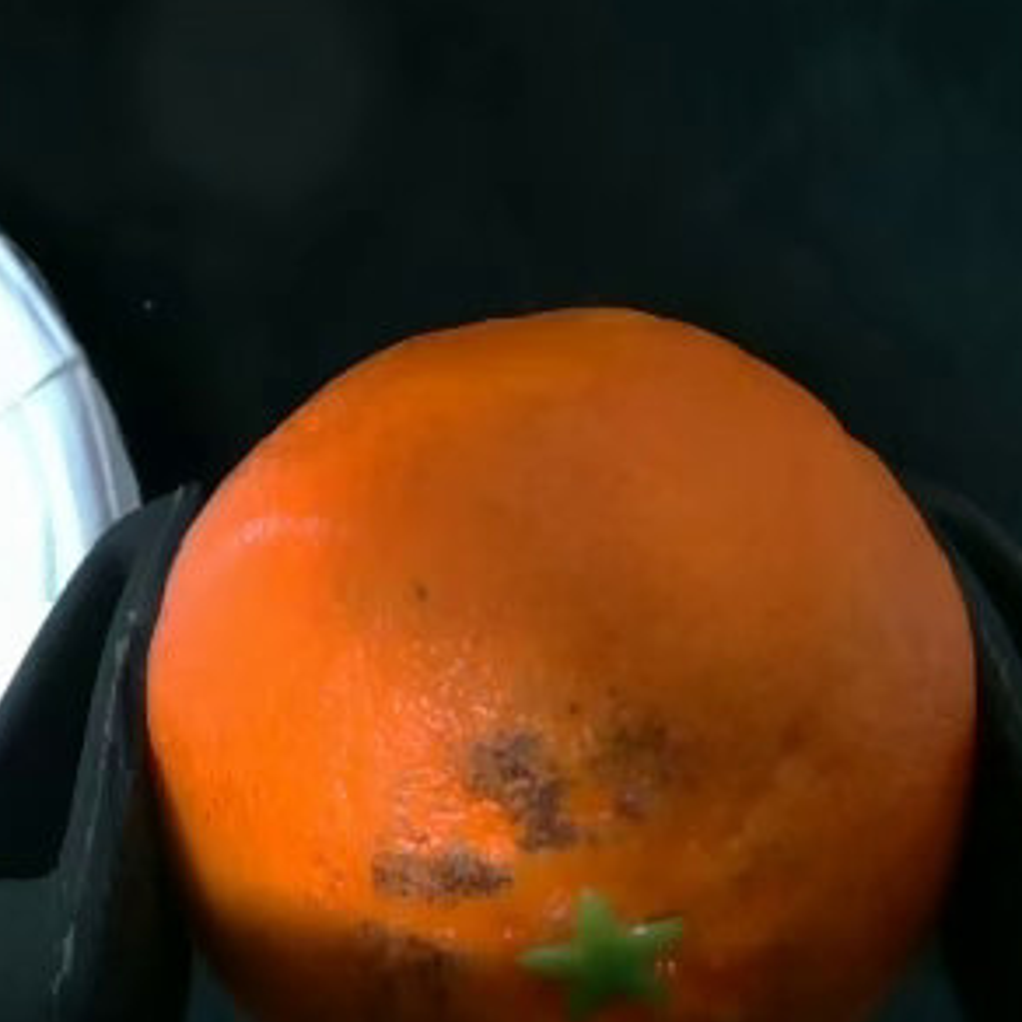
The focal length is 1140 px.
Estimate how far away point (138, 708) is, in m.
0.088
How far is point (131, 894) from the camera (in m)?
0.079
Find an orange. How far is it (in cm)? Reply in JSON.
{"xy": [565, 649], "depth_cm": 7.1}
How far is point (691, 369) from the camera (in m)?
0.084
